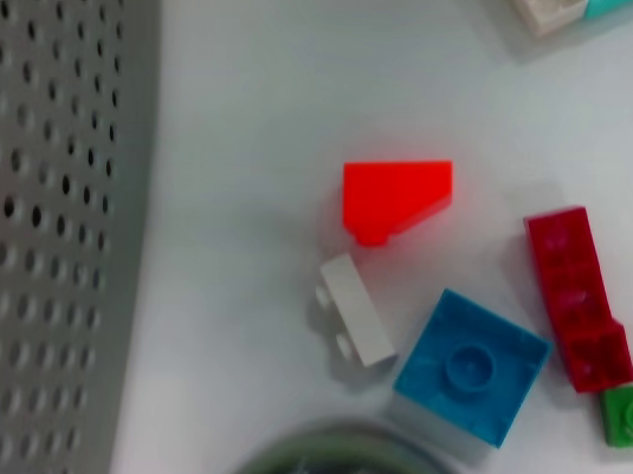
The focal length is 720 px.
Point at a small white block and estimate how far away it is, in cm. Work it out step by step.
Location: (354, 310)
Edge pixels: (332, 258), (380, 360)
Apparent size = sqrt((380 - 332)^2 + (360 - 258)^2) = 113 px
Physical size: about 3.1 cm
Distance = focal length * physical size / apparent size = 720 * 3.1 / 113 = 19.8 cm
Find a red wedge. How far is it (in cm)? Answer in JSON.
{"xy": [395, 196], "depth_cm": 20.2}
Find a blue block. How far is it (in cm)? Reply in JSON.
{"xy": [471, 367], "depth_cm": 19.5}
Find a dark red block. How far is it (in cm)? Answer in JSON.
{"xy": [577, 297], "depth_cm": 19.3}
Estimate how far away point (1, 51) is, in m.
0.151
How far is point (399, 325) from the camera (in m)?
0.209
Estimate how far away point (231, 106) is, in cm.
23.4
